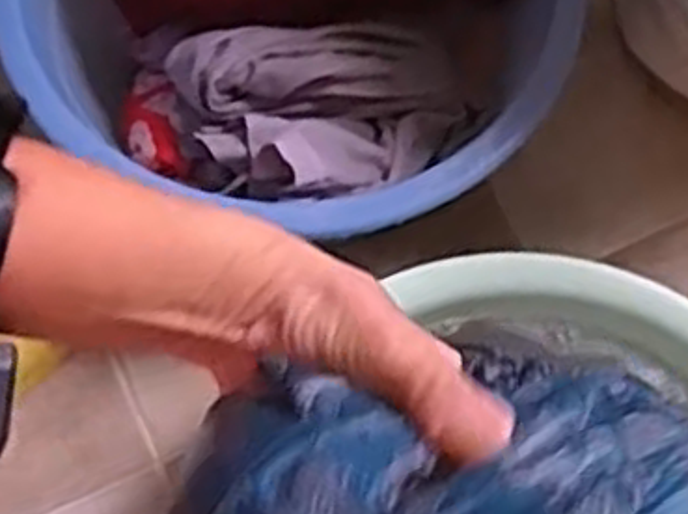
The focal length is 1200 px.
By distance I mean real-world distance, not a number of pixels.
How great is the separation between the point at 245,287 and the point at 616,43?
61.8 centimetres

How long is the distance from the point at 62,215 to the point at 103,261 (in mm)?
18

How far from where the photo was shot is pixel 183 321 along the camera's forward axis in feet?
1.225

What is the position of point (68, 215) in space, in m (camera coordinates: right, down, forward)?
(-0.081, -0.012, 0.363)

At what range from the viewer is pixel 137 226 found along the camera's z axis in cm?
36.8

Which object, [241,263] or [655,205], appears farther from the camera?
[655,205]

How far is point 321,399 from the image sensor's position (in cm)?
32.4

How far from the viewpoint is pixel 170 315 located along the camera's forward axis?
373 mm

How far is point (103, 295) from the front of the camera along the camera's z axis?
1.209ft

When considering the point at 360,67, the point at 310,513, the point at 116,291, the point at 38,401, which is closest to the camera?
the point at 310,513

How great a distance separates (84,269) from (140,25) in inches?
18.12

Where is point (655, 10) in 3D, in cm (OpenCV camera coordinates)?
(22.9, -18.2, 87.7)

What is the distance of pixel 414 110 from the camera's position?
765 mm

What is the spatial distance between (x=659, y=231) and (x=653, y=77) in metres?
0.123

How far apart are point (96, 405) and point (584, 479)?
1.896ft

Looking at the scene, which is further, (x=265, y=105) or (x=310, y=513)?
(x=265, y=105)

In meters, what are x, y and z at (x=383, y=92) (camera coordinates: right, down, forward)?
(0.025, -0.103, 0.759)

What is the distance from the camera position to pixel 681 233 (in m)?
0.876

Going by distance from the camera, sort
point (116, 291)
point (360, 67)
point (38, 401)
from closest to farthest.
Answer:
point (116, 291) < point (360, 67) < point (38, 401)

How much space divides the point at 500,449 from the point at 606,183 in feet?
2.040

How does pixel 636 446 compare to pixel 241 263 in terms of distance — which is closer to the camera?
pixel 636 446

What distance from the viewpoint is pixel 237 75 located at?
0.757 m

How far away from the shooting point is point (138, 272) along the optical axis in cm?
36.8
